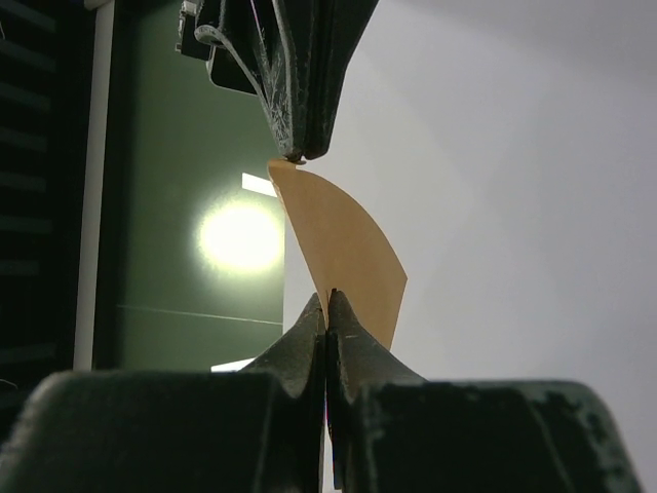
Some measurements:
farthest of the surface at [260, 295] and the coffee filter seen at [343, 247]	the surface at [260, 295]
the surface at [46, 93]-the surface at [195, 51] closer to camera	the surface at [195, 51]
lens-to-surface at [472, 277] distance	67 cm
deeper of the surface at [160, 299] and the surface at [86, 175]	the surface at [86, 175]
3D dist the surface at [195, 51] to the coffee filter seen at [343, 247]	17 cm
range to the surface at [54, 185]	218 cm
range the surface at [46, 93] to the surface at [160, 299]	136 cm
